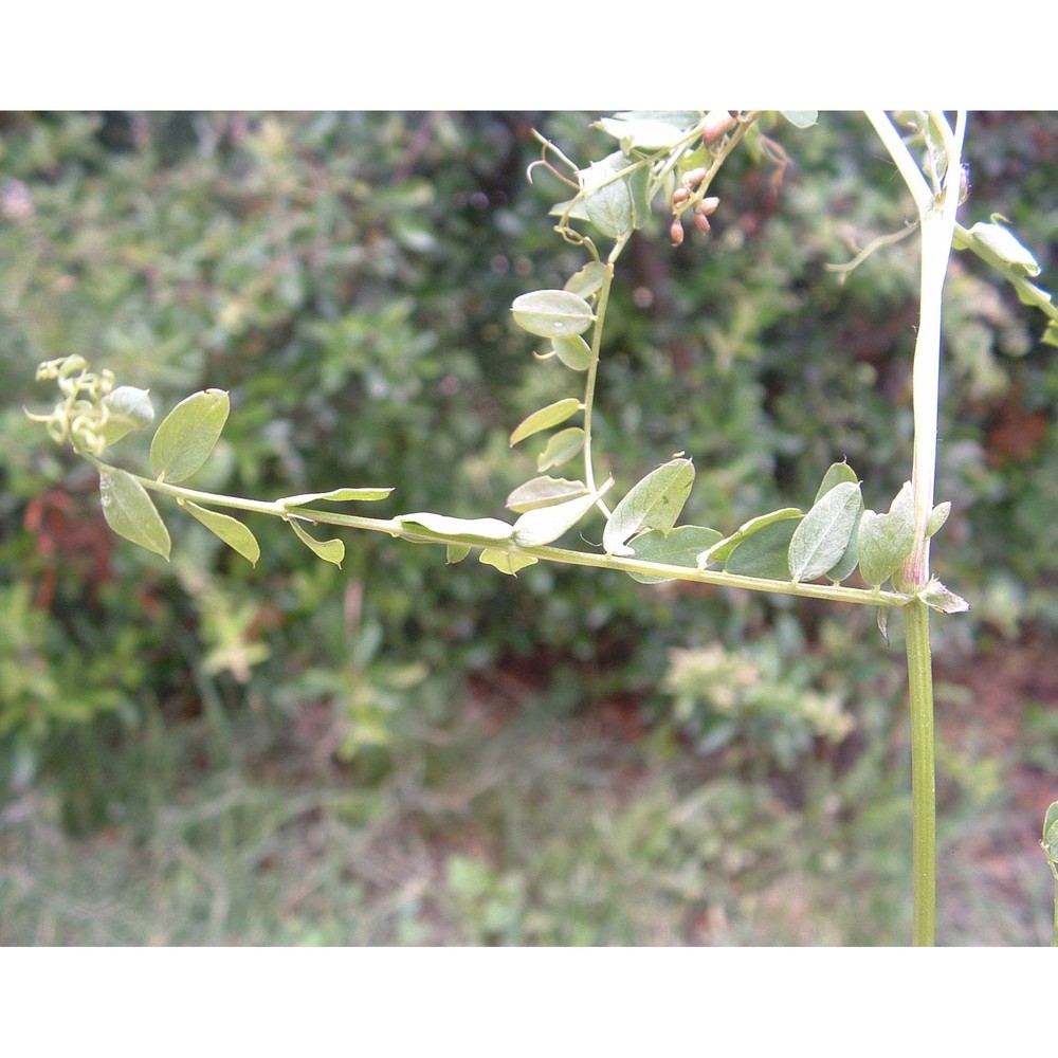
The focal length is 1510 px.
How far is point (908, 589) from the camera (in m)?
0.327
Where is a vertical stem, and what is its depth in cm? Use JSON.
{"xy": [925, 487], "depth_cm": 33.0}
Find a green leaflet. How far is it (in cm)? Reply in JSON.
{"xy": [854, 539], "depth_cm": 34.7}
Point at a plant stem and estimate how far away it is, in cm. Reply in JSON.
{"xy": [923, 777], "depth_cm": 32.8}
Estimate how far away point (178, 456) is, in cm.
34.5
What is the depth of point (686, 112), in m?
0.392
